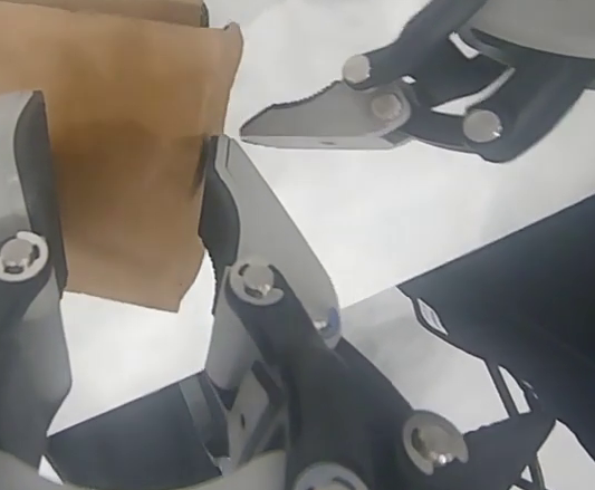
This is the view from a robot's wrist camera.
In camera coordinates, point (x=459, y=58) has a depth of 14.8 cm.
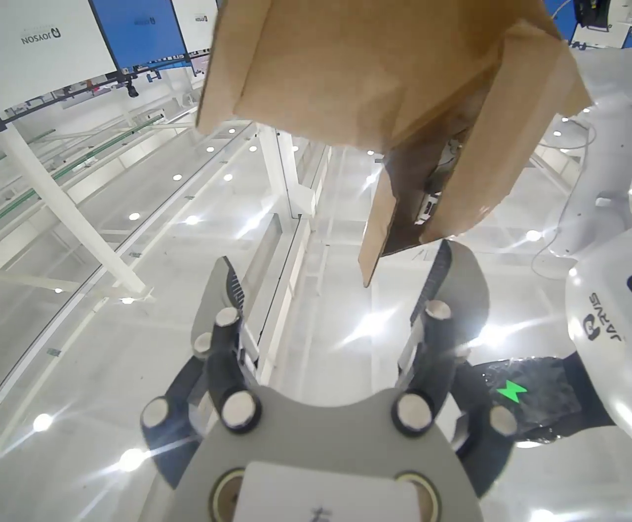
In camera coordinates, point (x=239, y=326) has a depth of 8.8 cm.
